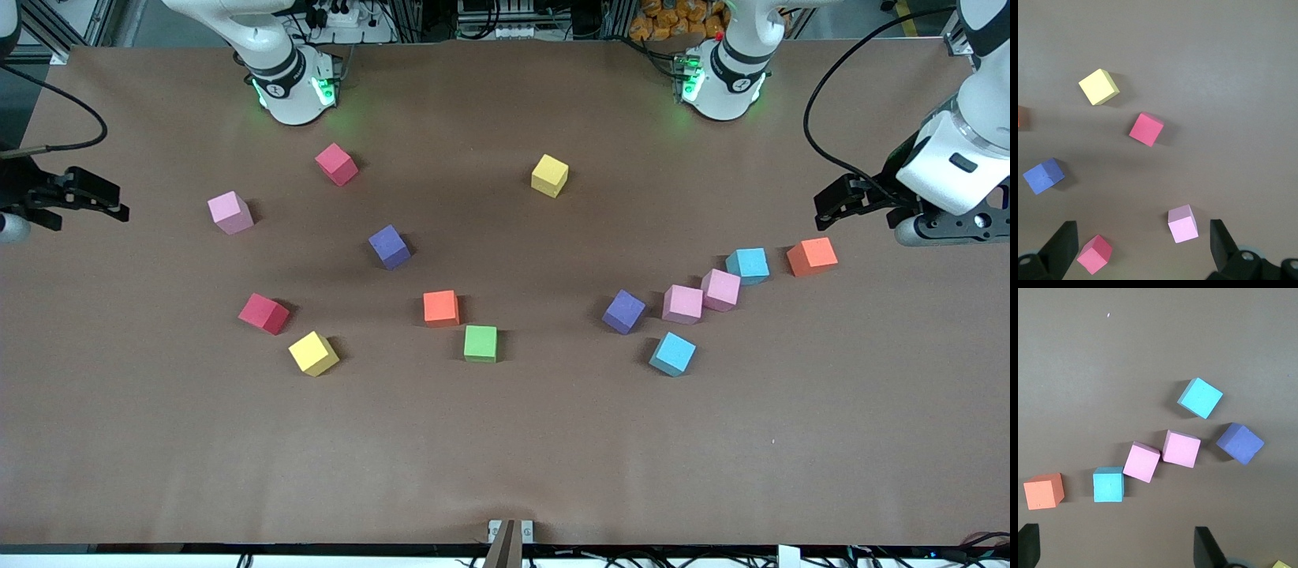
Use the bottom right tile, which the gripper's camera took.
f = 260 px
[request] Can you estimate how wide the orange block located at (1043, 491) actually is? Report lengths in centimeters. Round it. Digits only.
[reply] 8
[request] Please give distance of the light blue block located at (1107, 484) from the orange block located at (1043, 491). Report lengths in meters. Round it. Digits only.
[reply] 0.14
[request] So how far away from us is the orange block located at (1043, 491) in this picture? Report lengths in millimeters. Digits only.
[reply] 548
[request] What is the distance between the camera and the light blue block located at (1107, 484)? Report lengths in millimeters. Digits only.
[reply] 545
